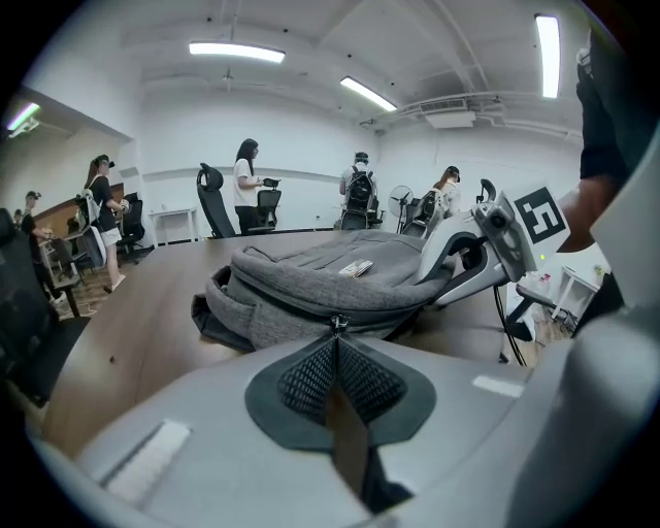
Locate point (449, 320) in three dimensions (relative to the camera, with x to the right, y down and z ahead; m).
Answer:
(0.210, 0.108, 0.231)

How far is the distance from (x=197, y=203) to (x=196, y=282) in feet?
10.54

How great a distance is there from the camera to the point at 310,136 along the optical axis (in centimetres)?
288.8

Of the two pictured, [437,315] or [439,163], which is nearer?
[437,315]

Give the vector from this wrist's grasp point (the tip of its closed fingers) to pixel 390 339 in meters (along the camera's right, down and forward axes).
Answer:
(0.073, 0.058, 0.086)

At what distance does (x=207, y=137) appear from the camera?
6.168ft

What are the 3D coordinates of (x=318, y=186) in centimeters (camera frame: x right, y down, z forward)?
(-33.5, -177.0, 351.5)

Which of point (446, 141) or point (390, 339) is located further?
point (446, 141)

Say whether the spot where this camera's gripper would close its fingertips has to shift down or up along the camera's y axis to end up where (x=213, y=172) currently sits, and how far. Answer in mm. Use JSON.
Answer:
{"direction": "up", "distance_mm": 607}

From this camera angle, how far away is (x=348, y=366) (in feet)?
0.30

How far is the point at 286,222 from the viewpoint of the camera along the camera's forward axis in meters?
3.46

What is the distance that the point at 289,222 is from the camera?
11.482 feet

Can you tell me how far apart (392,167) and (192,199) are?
4681 mm

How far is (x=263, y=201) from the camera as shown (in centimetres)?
223.3

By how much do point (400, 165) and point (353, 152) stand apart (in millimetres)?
1286

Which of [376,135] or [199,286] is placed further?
[376,135]

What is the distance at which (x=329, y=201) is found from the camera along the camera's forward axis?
3846 millimetres

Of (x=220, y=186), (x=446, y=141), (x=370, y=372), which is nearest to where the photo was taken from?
(x=370, y=372)

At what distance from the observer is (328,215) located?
399.6cm

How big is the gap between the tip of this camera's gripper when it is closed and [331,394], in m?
0.09

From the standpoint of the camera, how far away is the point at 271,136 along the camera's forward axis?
249.3 centimetres

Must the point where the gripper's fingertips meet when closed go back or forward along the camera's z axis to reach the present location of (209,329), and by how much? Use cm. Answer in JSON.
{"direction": "forward", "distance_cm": 5.4}

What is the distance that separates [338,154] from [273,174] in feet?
5.57

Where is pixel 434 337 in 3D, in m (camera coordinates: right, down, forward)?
(0.154, 0.118, 0.196)

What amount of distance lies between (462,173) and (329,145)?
9.880 feet

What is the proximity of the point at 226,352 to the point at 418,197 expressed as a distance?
4.16 meters

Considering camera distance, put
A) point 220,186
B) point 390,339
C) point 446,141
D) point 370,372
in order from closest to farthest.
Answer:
point 370,372
point 390,339
point 220,186
point 446,141
